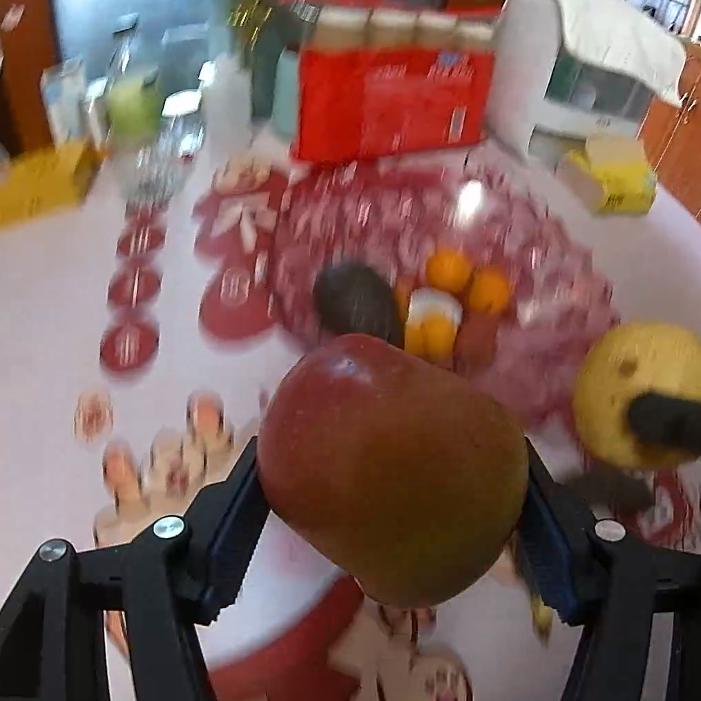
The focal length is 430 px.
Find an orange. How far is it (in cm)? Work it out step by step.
Pixel: (449, 269)
Edge pixels: (426, 262), (469, 277)
Size in pixels = sqrt((469 - 426)**2 + (277 - 262)**2) = 46 px
Actual size ~ 3.9 cm
Distance = focal length * actual size / size in pixels = 430 * 3.9 / 46 = 36.5 cm
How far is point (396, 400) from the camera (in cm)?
8.2
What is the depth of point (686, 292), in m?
0.458
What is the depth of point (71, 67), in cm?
38.4
